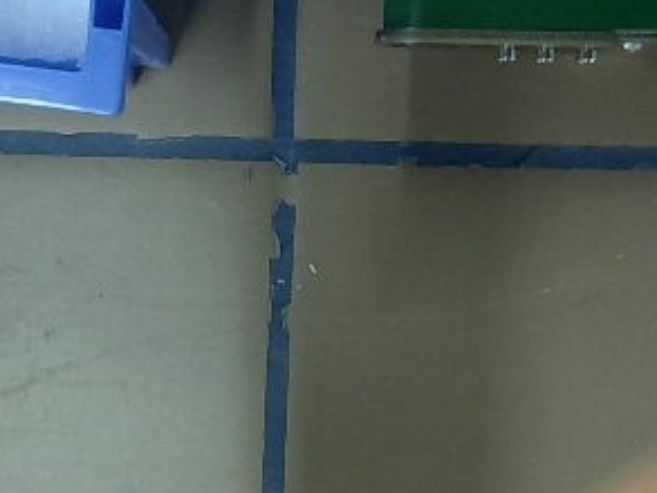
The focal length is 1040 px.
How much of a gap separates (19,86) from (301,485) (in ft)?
0.79

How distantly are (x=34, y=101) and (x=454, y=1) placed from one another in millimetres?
157

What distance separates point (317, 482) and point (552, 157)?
0.17 meters

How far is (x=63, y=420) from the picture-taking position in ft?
1.49

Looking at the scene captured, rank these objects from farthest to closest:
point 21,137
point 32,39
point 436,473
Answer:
1. point 436,473
2. point 21,137
3. point 32,39

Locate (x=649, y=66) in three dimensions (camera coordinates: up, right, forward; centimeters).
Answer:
(7.5, 13.4, 45.8)

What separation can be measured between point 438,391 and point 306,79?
0.15 m

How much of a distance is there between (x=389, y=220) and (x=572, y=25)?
11.6 cm

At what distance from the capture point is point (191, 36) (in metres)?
0.44

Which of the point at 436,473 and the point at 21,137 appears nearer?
the point at 21,137

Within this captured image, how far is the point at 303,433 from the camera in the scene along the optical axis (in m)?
0.46

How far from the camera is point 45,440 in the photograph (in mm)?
453

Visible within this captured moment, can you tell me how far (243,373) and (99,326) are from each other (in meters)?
0.07

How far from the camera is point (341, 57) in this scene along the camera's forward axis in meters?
0.45

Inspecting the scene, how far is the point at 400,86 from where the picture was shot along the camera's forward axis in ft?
1.48

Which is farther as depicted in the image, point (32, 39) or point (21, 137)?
point (21, 137)

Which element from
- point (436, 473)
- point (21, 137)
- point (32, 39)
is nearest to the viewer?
point (32, 39)

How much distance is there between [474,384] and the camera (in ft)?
1.53

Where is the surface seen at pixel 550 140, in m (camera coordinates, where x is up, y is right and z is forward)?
(0.045, 0.094, 0.458)

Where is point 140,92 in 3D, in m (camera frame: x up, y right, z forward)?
(0.065, -0.080, 0.443)

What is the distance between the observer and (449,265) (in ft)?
1.51

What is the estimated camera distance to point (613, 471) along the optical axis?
475 millimetres
